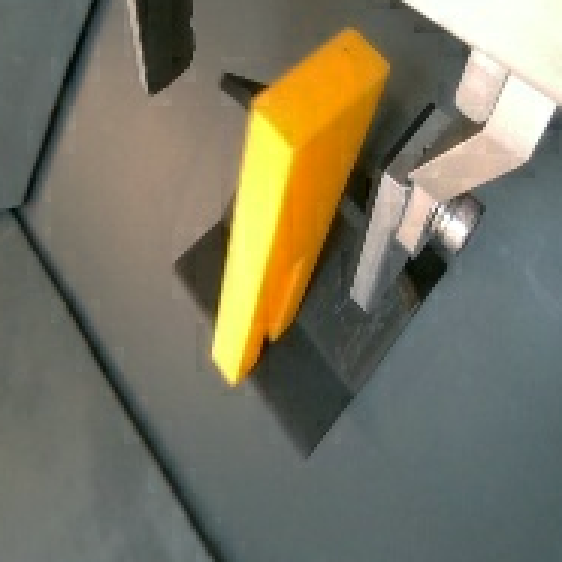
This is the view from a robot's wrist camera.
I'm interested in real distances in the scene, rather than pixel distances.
**Question:** What is the distance between point <518, 509> and point <203, 521>, measured point to point?
**Answer:** 21.0 cm

**Question:** Let me know the depth of point <176, 439>.
**Answer:** 35.9 cm

**Question:** Camera distance of point <518, 509>?
**Answer:** 26.0 cm

